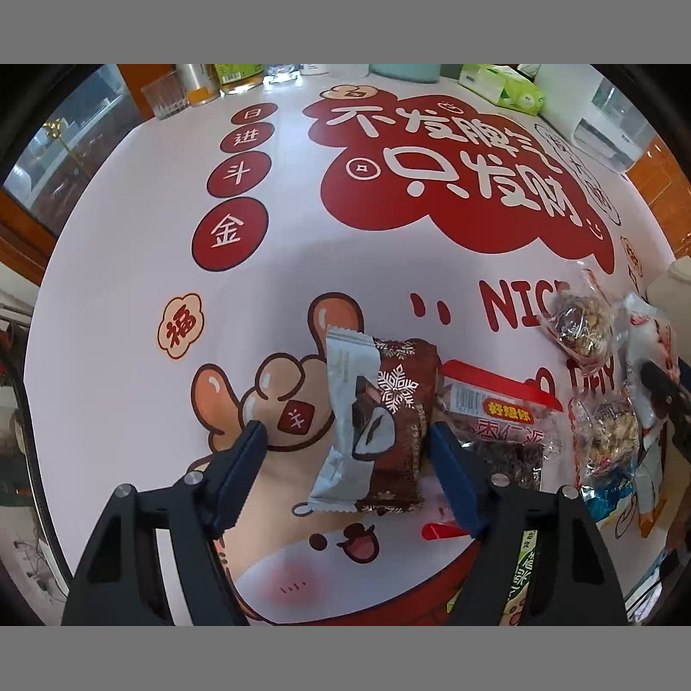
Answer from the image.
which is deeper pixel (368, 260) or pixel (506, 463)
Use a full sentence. Of pixel (368, 260) and pixel (506, 463), the more distant from the viewpoint is pixel (368, 260).
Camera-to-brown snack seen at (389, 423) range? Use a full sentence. As far as I can tell, the brown snack seen at (389, 423) is 10.5 cm from the camera.
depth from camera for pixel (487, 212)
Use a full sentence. Pixel (487, 212) is at a depth of 15.3 cm.
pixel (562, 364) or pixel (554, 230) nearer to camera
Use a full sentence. Comparing pixel (562, 364) and pixel (554, 230), the smaller distance from the camera belongs to pixel (562, 364).
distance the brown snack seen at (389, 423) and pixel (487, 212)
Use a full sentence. Between the brown snack seen at (389, 423) and pixel (487, 212), the distance is 16.5 cm.
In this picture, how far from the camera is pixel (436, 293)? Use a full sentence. The range from the camera to pixel (436, 293) is 13.7 cm.
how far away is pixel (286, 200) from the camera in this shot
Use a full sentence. The estimated depth of pixel (286, 200) from the camera is 15.3 cm.
